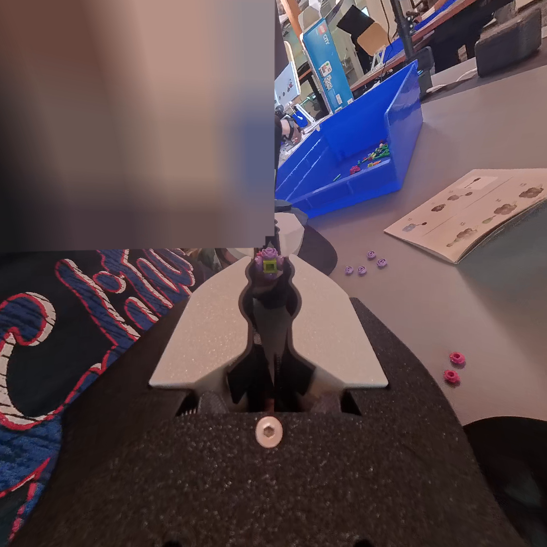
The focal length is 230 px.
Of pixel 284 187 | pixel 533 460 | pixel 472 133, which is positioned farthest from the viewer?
pixel 284 187

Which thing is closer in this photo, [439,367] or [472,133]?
[439,367]

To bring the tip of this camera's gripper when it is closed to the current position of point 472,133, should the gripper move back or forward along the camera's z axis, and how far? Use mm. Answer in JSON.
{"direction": "forward", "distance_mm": 179}

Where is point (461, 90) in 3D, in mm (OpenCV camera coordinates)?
(378, -370, 463)

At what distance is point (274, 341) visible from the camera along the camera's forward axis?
25.4cm

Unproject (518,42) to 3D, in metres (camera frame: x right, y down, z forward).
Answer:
(0.408, -0.384, 0.382)

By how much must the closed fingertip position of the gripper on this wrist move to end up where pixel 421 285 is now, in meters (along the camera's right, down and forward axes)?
(0.129, 0.019, 0.052)

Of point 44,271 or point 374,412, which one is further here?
point 44,271

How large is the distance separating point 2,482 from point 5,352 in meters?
0.075

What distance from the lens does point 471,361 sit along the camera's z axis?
5.48 inches

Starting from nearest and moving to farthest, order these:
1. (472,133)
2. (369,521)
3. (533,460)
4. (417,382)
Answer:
1. (369,521)
2. (417,382)
3. (533,460)
4. (472,133)

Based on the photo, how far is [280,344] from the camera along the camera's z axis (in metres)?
0.245

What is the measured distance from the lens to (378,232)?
0.287 m

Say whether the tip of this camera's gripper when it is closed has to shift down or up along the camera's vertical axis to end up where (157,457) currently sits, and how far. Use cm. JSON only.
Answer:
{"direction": "down", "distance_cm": 4.5}

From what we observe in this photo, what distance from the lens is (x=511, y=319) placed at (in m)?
0.143

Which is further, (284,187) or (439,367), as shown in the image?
(284,187)

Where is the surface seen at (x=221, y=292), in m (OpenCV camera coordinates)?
(-0.022, 0.008, 0.097)

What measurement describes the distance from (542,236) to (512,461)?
16.3 cm

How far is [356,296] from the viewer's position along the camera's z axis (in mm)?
231

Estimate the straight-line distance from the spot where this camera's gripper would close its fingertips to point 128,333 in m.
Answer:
0.152

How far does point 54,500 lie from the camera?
0.142ft

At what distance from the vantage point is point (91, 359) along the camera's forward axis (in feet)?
0.606

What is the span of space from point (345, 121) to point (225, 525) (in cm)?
64.6

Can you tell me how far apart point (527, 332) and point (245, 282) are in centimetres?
16.6

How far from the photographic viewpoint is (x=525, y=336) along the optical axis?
133 millimetres

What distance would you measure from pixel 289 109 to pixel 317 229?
1128mm

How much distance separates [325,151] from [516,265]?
0.483 meters
